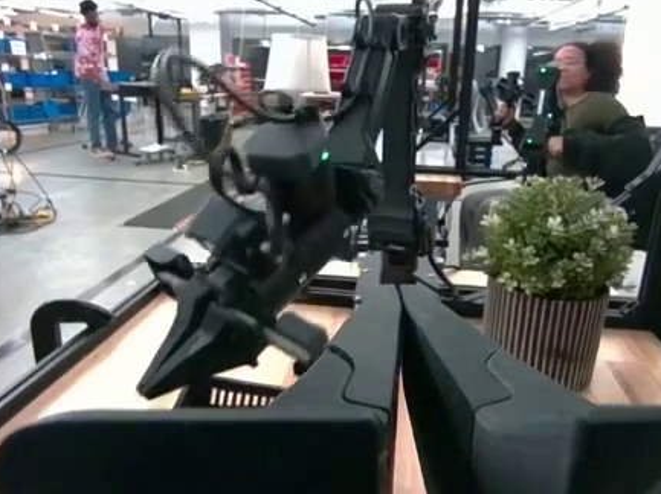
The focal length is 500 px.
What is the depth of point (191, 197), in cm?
446.2
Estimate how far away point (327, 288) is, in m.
0.768
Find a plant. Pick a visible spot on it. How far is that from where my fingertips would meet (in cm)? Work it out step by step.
Where the fingertips would meet: pixel (404, 310), depth ≈ 11.0 cm
Plant: pixel (557, 252), depth ≈ 51.0 cm
Ahead = object depth - fingertip depth = 51.0 - 11.0 = 40.0 cm
Right of the fingertips ≈ 19.5 cm
Down from the fingertips ≈ 1.0 cm
Distance = sqrt(ahead^2 + right^2 + down^2) = sqrt(40.0^2 + 19.5^2 + 1.0^2) = 44.5 cm
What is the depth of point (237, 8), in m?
4.837
